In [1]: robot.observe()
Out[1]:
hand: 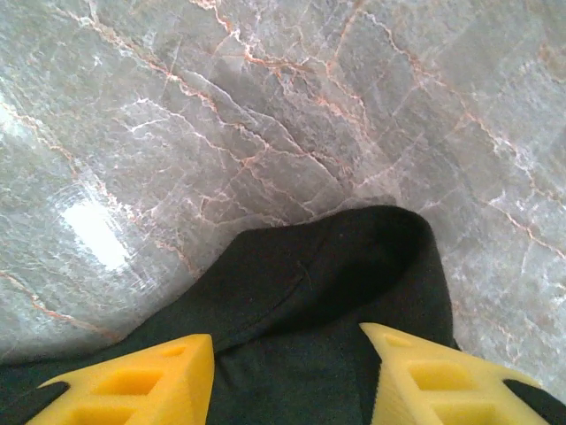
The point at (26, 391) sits 11.8 cm from the camera.
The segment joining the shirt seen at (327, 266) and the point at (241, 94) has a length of 5.7 cm.
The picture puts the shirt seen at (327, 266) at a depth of 10.7 cm.
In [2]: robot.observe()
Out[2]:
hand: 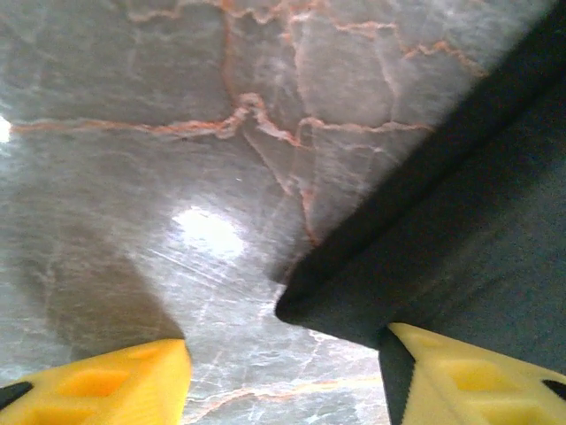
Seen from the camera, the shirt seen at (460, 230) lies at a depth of 8.5 cm.
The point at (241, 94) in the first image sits 10.0 cm from the camera.
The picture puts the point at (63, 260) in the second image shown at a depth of 6.5 cm.
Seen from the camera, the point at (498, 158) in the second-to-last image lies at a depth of 10.9 cm.
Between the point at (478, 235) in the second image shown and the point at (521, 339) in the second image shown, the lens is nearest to the point at (478, 235) in the second image shown.
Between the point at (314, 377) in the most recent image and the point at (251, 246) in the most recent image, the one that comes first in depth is the point at (251, 246) in the most recent image.
